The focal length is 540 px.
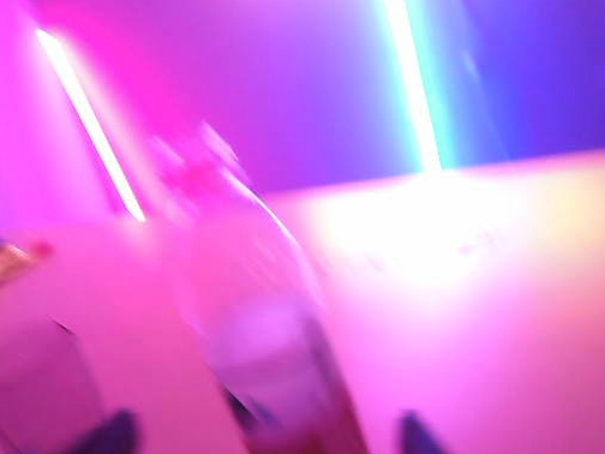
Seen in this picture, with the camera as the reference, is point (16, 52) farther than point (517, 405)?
Yes

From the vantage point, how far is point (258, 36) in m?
1.99

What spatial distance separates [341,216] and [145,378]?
0.34 m

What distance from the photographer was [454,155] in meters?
1.90

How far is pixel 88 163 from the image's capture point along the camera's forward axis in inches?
99.76

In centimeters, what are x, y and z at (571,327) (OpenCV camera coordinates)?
(20.2, 7.5, 40.5)

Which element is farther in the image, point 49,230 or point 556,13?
point 556,13

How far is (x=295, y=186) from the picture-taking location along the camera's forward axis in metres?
2.24

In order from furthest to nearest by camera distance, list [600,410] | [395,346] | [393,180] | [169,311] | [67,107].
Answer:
[67,107] > [393,180] > [169,311] > [395,346] > [600,410]

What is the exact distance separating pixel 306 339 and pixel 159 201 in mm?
2459

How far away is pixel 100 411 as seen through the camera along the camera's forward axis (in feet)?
1.42

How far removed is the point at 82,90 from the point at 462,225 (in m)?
2.27

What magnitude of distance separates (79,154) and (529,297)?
2390mm

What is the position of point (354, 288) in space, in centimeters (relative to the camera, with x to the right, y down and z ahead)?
(5.3, 6.3, 55.5)

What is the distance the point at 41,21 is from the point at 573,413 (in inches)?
102.83

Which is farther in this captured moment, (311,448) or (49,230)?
(49,230)

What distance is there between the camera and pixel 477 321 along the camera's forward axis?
447 mm

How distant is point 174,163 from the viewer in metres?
0.24

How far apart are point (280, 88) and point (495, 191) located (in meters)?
1.50

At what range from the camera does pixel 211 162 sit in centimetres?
24.9

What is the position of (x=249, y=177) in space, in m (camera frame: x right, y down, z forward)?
(-0.225, -0.211, 2.308)

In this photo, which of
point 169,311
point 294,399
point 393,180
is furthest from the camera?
point 393,180

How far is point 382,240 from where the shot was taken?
0.64 m
